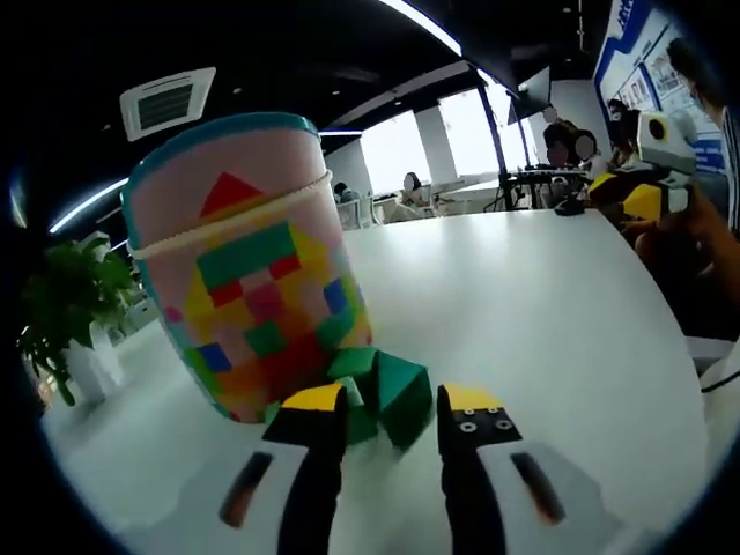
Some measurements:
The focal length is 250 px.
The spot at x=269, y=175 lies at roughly 0.12 m from the camera.
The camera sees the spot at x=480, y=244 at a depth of 0.41 m.
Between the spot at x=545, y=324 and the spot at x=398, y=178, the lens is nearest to the spot at x=545, y=324.
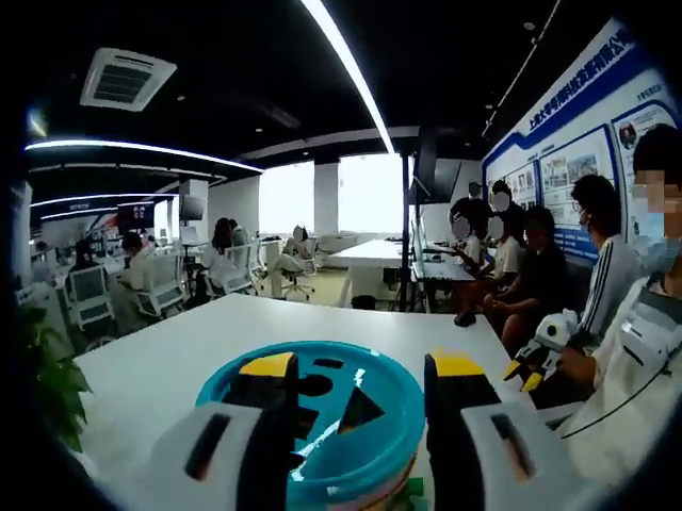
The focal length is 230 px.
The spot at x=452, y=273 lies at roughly 1.00 m from the camera.
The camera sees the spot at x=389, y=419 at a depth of 0.14 m.
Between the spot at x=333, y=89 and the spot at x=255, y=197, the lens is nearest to the spot at x=333, y=89.
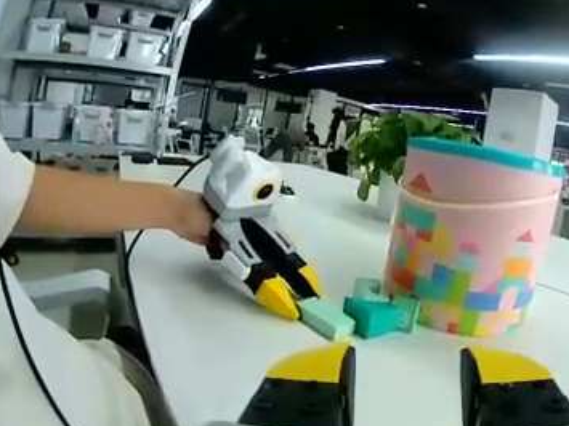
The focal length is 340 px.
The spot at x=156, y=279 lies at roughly 0.39 m from the camera.
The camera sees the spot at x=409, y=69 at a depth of 4.85 m.
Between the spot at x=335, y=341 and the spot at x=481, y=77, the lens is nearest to the spot at x=335, y=341.
